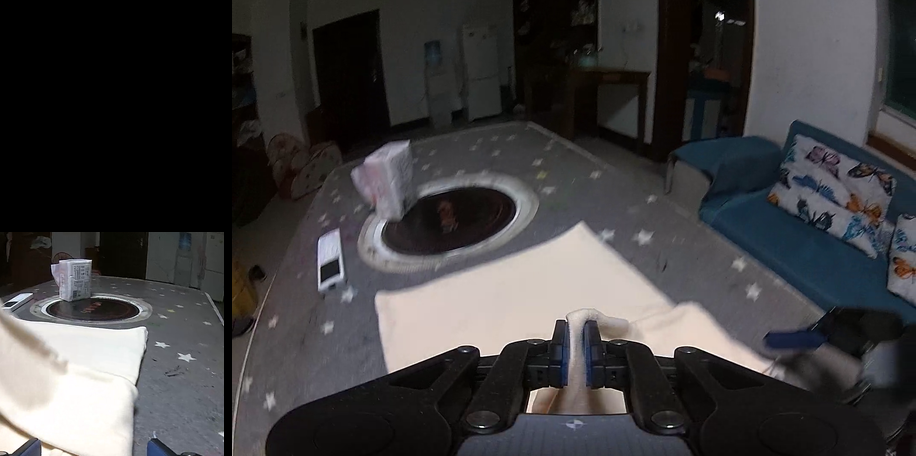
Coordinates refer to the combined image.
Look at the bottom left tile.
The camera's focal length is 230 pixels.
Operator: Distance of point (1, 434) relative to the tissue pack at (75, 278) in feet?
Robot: About 1.7 ft.
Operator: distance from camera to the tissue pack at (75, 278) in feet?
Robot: Roughly 2.1 ft from the viewpoint.
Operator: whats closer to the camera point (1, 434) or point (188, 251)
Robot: Point (1, 434) is nearer.
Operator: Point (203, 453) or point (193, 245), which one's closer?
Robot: Point (203, 453) is in front.
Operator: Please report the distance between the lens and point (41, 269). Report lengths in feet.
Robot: 13.1 ft from the camera.
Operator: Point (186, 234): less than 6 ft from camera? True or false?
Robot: False.
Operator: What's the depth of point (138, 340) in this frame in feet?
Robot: Looks like 1.2 ft.
